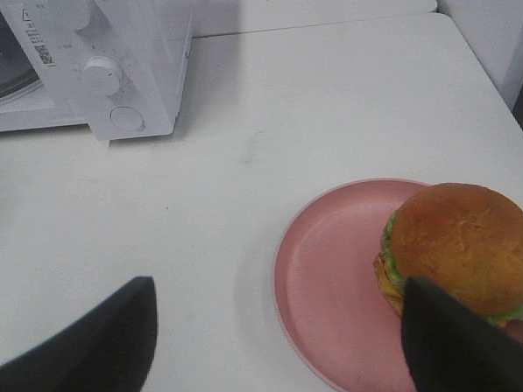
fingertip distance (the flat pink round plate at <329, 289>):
0.271 m
